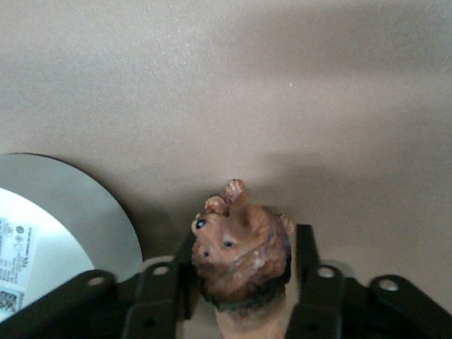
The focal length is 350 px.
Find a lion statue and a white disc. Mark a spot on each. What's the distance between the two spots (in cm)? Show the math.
Lion statue: at (241, 256), depth ≈ 11.0 cm
White disc: at (62, 221), depth ≈ 14.8 cm
Difference across the image ≈ 8.0 cm
Depth difference = 14.8 − 11.0 = 3.8 cm
Straight-line distance = √(difference across the image² + depth difference²) = √(8.0² + 3.8²) = 8.9 cm
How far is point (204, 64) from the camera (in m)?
0.17
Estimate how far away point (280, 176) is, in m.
0.18
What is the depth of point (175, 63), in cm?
16.6
